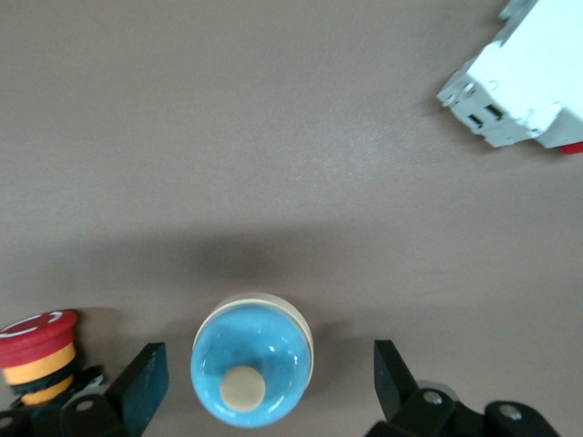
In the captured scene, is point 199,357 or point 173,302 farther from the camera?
point 173,302

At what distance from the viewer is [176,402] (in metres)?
0.195

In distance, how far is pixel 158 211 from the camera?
18.9 centimetres

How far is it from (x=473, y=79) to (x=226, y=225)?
0.445 ft

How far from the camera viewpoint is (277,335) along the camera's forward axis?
0.161 m

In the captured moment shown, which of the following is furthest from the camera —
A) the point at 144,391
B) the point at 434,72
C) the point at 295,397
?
the point at 434,72

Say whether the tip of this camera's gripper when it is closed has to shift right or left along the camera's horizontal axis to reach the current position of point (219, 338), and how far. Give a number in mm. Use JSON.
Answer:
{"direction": "left", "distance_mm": 23}

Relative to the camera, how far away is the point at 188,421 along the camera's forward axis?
7.72 inches

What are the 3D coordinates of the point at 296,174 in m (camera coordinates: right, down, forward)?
(0.002, -0.024, 0.187)

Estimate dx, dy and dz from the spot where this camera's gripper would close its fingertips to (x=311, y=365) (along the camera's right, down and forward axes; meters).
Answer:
(0.020, 0.014, 0.014)

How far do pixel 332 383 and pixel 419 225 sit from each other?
9.9 cm

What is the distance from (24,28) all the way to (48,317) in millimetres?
153

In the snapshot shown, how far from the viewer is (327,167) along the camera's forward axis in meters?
0.187

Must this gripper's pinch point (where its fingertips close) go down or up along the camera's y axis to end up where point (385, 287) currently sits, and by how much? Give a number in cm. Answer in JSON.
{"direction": "up", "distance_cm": 2.3}

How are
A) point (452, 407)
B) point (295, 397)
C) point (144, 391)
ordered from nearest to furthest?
point (452, 407) → point (144, 391) → point (295, 397)

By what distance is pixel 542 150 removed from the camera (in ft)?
0.603

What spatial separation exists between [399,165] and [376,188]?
0.67 inches

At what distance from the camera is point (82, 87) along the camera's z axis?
18.6 centimetres

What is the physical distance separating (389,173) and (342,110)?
0.041m

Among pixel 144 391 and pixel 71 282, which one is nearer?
pixel 144 391

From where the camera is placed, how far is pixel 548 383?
0.626 feet

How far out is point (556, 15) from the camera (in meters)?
0.148

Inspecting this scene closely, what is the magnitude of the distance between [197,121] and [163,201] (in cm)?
4.6

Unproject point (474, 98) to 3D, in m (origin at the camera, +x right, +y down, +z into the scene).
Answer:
(0.083, -0.055, 0.160)

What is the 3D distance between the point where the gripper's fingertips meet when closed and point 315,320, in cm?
3.7

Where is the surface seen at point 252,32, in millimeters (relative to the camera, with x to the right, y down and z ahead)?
(-21, -98, 184)
